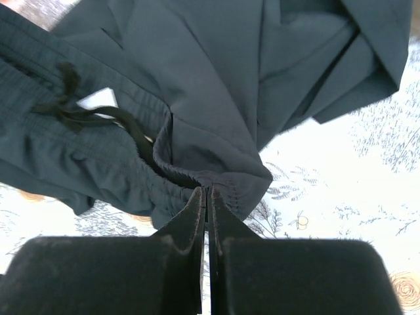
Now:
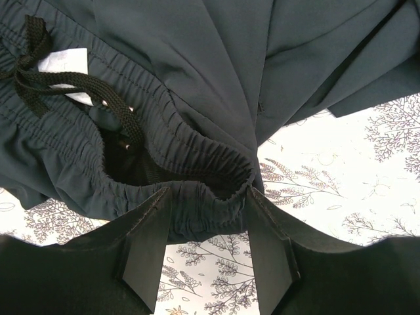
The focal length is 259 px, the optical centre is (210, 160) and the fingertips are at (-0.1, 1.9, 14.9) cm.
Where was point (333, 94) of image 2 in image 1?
[313, 106]
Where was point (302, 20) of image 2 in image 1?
[281, 53]
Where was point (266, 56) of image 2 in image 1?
[259, 81]
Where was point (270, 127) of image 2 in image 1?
[266, 136]
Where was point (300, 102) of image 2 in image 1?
[287, 114]
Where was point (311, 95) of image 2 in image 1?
[296, 108]
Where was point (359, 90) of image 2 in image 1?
[335, 101]
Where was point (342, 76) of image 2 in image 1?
[319, 91]
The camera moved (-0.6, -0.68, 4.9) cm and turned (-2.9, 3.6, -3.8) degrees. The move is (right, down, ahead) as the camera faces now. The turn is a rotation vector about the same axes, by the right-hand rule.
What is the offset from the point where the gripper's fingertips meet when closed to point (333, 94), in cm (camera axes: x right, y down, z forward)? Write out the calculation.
In image 1: (313, 106)
Lens distortion: small
Corrected for the turn = (313, 106) rotated by (2.9, -3.6, 3.8) degrees = (299, 100)
Shift in x = 299 - 333 = -34 px
Pixels from centre = 299 - 210 = 89 px
Depth = (focal length · move right - pixels from centre · move ahead) / shift = (259 · (-0.6) - 89 · 4.9) / (-34) = (-155.4 - 436.1) / (-34) = -591.5 / (-34) = 17.4 cm
Right of the camera = (x - centre x) · depth / focal length = (333 - 210) · 17.4 / 259 = 8.3 cm
Down from the camera = (y - centre y) · depth / focal length = (94 - 160) · 17.4 / 259 = -4.4 cm
Offset = (right, down, depth) - fingertips = (8.3, -4.4, 17.4) - (-0.1, 1.9, 14.9) = (8.4, -6.3, 2.5) cm
Between the fingers? no
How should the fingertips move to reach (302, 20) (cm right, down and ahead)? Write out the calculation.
In image 1: (281, 53)
Lens distortion: small
Corrected for the turn = (281, 53) rotated by (2.9, -3.6, 3.8) degrees = (272, 44)
Shift in x = 272 - 302 = -30 px
Pixels from centre = 272 - 210 = 62 px
Depth = (focal length · move right - pixels from centre · move ahead) / shift = (259 · (-0.6) - 62 · 4.9) / (-30) = (-155.4 - 303.8) / (-30) = -459.2 / (-30) = 15.3 cm
Right of the camera = (x - centre x) · depth / focal length = (302 - 210) · 15.3 / 259 = 5.4 cm
Down from the camera = (y - centre y) · depth / focal length = (20 - 160) · 15.3 / 259 = -8.3 cm
Offset = (right, down, depth) - fingertips = (5.4, -8.3, 15.3) - (-0.1, 1.9, 14.9) = (5.5, -10.2, 0.4) cm
Between the fingers? no
